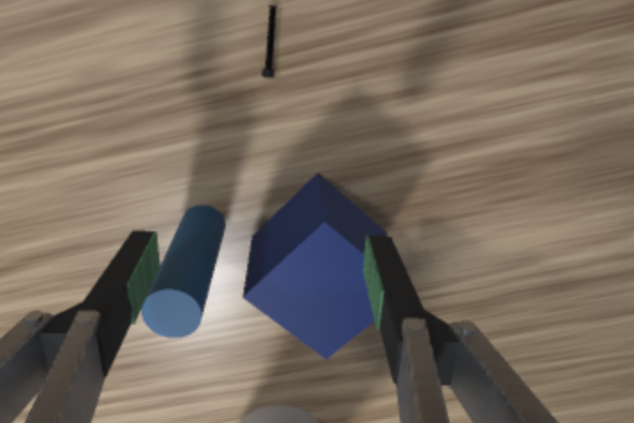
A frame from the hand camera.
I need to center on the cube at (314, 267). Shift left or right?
From the hand's current position, the cube at (314, 267) is to the right.

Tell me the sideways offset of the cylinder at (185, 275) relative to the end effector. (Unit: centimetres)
To line the gripper up with the cylinder at (185, 275), it needs to move 3.2 centimetres to the left.

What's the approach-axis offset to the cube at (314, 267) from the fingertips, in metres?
In the pointing direction, the distance still to close between the jaws and the cube at (314, 267) is 0.009 metres.

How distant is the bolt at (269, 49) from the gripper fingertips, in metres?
The Euclidean distance from the gripper fingertips to the bolt at (269, 49) is 0.092 metres.

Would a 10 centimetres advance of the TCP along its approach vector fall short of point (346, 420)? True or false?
False

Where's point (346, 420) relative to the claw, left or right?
The lateral correction needed for point (346, 420) is to the right.

